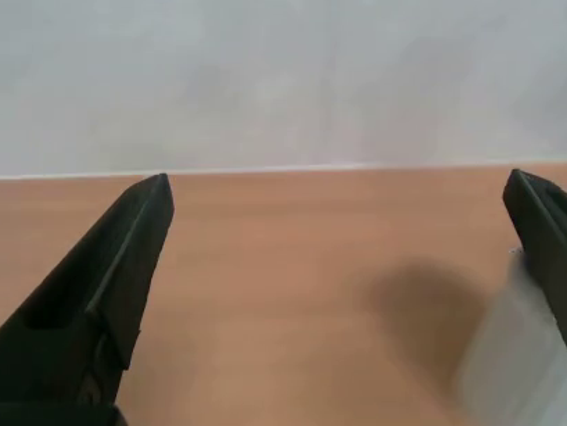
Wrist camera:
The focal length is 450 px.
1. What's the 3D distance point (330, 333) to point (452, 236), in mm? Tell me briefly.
Straight-line distance, point (330, 333) to point (452, 236): 277 mm.
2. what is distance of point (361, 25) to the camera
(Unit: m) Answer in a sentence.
Seen from the camera, point (361, 25) lies at a depth of 0.705 m.
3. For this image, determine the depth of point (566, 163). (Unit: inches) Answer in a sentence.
In this image, the depth of point (566, 163) is roughly 35.1 in.
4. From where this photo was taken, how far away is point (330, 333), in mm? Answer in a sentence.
Along the camera's viewing axis, point (330, 333) is 547 mm out.
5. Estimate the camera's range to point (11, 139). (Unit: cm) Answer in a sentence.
Along the camera's viewing axis, point (11, 139) is 77.8 cm out.
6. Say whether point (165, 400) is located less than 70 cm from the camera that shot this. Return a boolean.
true
